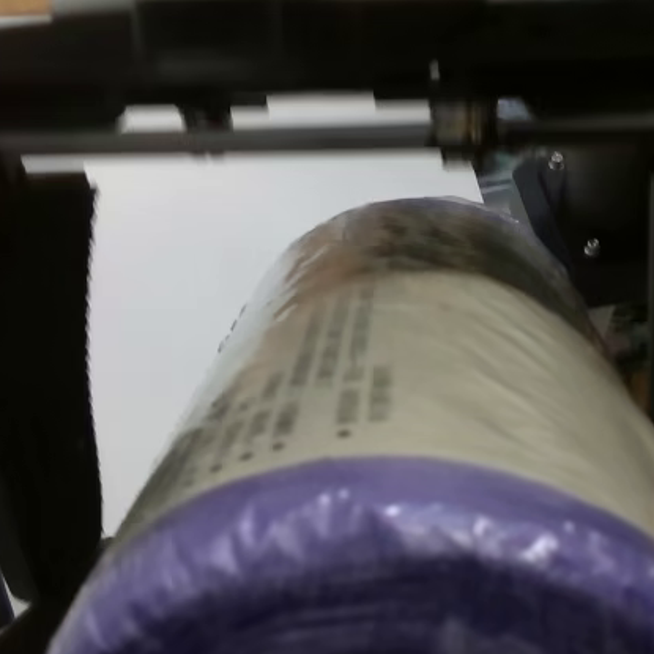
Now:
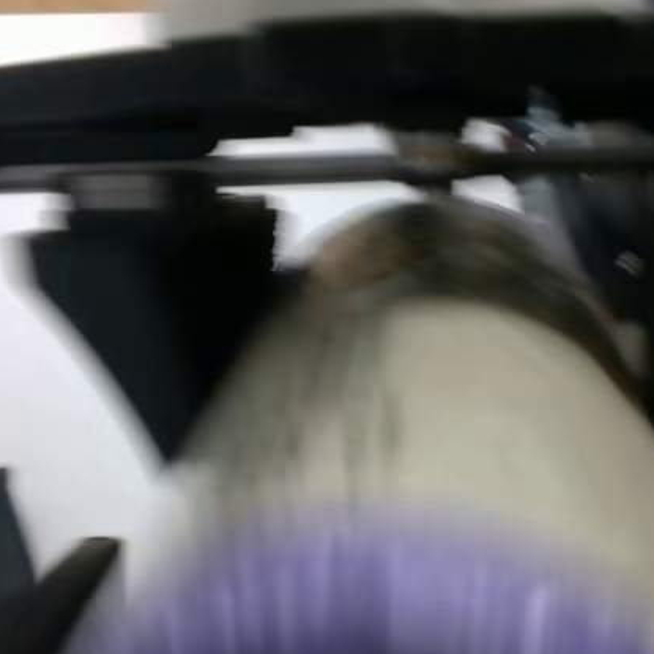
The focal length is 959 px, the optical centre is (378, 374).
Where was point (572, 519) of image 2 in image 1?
moved
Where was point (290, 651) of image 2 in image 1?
moved
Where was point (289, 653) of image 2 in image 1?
moved
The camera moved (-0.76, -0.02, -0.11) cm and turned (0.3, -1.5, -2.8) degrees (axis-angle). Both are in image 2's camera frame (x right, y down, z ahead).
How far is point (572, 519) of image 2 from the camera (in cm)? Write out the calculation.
Same point in image 1: it moved, so can't triangulate
Estimated depth ≈ 7.3 cm
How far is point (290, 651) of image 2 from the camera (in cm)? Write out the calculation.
Same point in image 1: it moved, so can't triangulate
Estimated depth ≈ 6.9 cm
